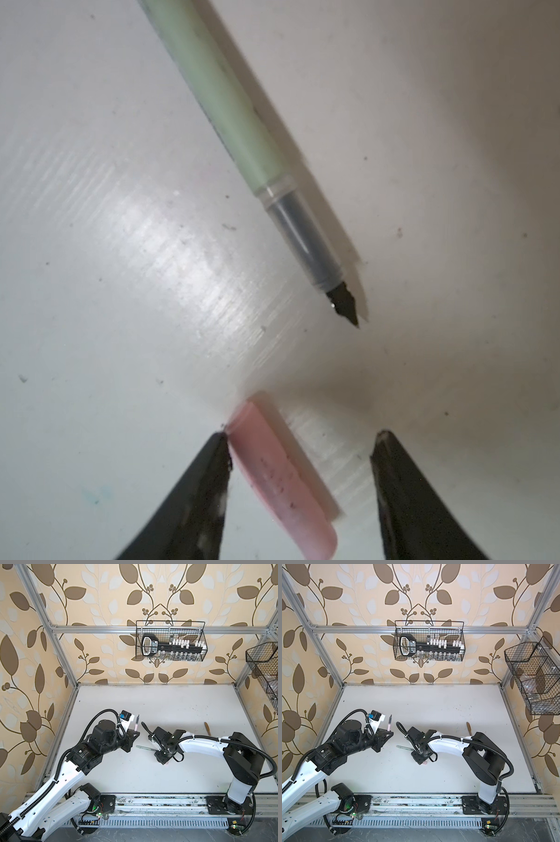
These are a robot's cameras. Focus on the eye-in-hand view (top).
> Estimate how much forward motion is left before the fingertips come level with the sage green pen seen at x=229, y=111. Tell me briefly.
Looks like 2.3 cm.
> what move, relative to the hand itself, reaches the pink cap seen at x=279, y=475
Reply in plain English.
0.6 cm left, 1.2 cm down and 0.1 cm forward, relative to the hand.
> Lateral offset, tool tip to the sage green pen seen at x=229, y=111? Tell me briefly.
1.6 cm left or so.
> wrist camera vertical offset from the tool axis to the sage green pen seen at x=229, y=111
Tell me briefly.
I'd say 8.6 cm up.
